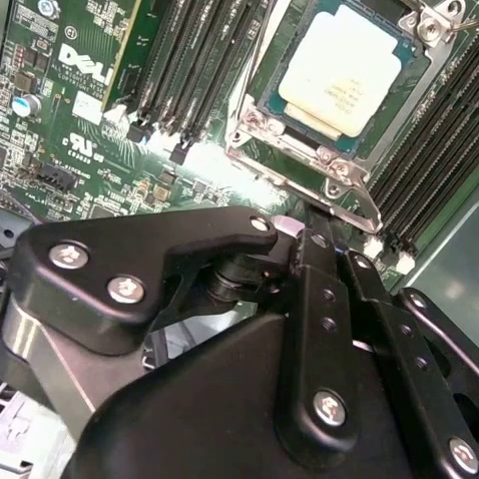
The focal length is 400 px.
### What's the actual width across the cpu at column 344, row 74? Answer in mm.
43 millimetres

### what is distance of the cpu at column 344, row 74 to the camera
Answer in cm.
17.2 centimetres

